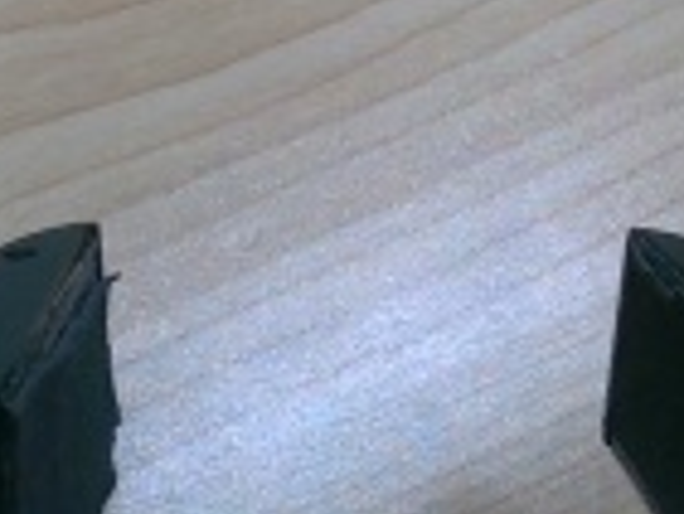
Verify: the spot at <211, 501> has smaller depth from the camera than the spot at <434, 128>. True or false?
=> True
the depth at the spot at <434, 448>?
=> I'd estimate 0.119 m.
distance camera the spot at <162, 167>
=> Its depth is about 0.130 m.
The spot at <409, 312> and the spot at <434, 128>: distance?
=> The distance is about 0.029 m.
Quick one: depth of the spot at <409, 312>?
=> About 0.127 m.
